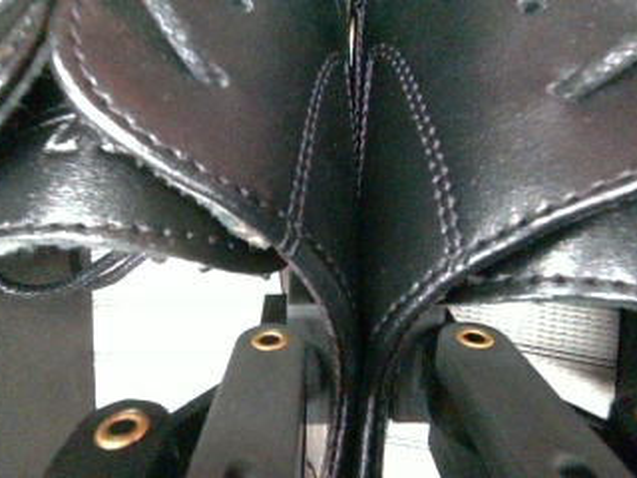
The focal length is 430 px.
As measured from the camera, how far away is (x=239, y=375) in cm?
6.4

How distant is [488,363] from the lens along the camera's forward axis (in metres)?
0.068

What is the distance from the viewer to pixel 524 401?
59mm

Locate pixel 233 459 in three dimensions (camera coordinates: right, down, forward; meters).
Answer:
(-0.010, 0.026, 0.050)

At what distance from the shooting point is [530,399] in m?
0.060

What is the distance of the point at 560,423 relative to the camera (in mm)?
56

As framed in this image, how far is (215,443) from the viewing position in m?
0.052

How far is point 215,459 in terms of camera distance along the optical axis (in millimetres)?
50

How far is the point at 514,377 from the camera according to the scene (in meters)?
0.064

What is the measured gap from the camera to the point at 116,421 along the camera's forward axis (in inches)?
2.28
